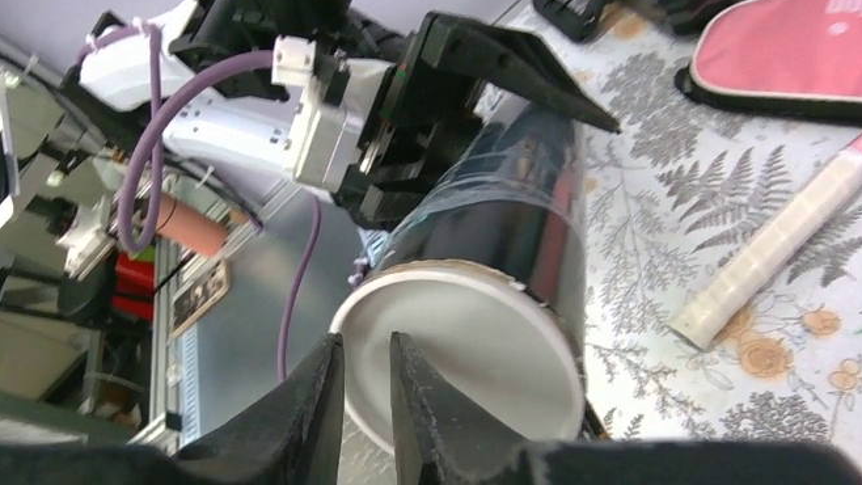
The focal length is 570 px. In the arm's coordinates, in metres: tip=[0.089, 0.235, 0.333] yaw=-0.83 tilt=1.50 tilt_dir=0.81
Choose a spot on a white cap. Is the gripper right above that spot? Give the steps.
White cap: pixel (465, 358)
Going straight down, the gripper lands at: (366, 340)
Error right in the picture ≈ 0.022 m
Error up in the picture ≈ -0.008 m
Picture right, in the arm's axes = (cos(yaw), sin(yaw)) = (cos(-0.83), sin(-0.83)) = (0.675, -0.738)
Picture up, in the arm's axes = (-sin(yaw), cos(yaw)) = (0.738, 0.675)
Move = error right * picture right + error up * picture up = 0.022 * (0.675, -0.738) + (-0.008) * (0.738, 0.675) = (0.009, -0.022) m
Goal = tip + move = (0.089, 0.235) + (0.009, -0.022) = (0.098, 0.213) m
Length of the move = sqrt(0.009^2 + (-0.022)^2) = 0.024 m
Lined up (within 0.02 m)? 0.024 >= 0.02, so no
